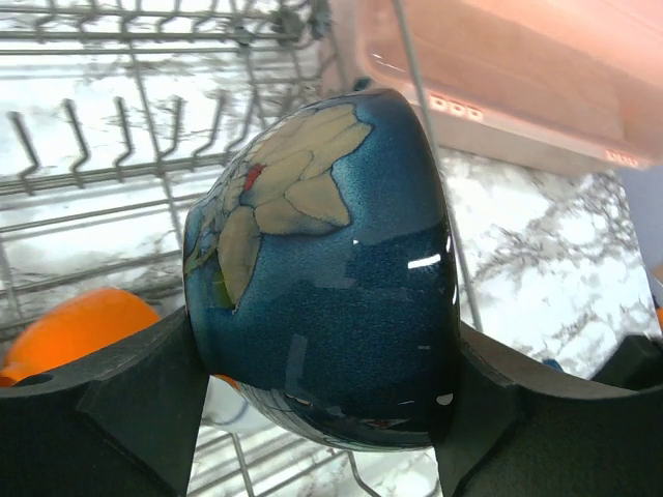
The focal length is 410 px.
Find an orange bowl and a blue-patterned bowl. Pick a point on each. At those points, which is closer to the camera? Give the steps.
Orange bowl: at (102, 316), depth ≈ 21.0 cm
Blue-patterned bowl: at (321, 285), depth ≈ 9.4 cm
Compare the depths: 9.4 < 21.0
Closer: blue-patterned bowl
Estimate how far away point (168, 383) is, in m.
0.101
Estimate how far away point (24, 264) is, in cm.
28.9
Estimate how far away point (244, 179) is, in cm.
11.4
